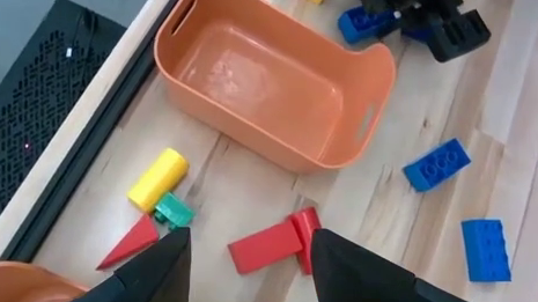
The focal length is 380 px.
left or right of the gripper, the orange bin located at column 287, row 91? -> Right.
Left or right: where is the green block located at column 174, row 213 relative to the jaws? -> Left.
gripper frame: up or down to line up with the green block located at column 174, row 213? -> Down.
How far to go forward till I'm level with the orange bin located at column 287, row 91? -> 12.8 inches.
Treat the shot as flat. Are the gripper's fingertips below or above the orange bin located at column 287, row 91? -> Below.
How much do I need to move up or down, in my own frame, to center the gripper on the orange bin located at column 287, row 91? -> 0.1 inches up.
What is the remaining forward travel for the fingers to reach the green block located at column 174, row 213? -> 8.2 inches.
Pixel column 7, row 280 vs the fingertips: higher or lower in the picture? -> Lower.
